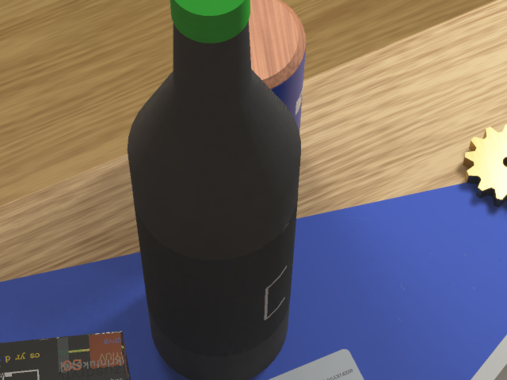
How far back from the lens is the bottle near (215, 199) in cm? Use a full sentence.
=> The distance from the camera to the bottle near (215, 199) is 59.4 cm.
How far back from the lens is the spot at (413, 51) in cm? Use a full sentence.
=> The distance from the camera to the spot at (413, 51) is 87.3 cm.
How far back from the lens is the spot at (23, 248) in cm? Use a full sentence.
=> The distance from the camera to the spot at (23, 248) is 80.3 cm.
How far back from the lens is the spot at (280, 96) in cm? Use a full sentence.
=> The distance from the camera to the spot at (280, 96) is 72.8 cm.
